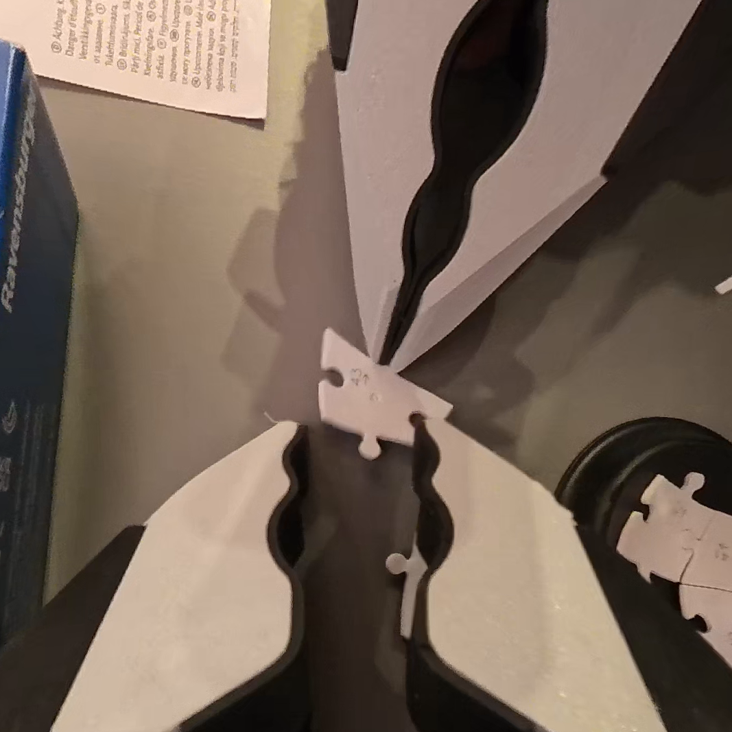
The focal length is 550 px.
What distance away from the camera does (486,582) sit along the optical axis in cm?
7.7

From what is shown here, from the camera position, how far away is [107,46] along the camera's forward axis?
0.166 metres

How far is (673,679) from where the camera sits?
6.1 centimetres

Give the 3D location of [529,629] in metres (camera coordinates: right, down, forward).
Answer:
(0.022, 0.036, 0.069)

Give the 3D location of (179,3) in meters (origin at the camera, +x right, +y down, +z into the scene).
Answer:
(-0.051, -0.095, 0.177)

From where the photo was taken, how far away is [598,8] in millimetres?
115

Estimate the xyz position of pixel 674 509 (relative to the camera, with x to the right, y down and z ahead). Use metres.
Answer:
(0.092, 0.045, 0.159)

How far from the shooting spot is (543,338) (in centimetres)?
17.4

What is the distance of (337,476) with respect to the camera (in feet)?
0.473

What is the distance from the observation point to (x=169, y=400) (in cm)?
14.0

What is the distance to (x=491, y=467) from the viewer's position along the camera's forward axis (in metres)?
0.105

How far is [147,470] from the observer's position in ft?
0.436
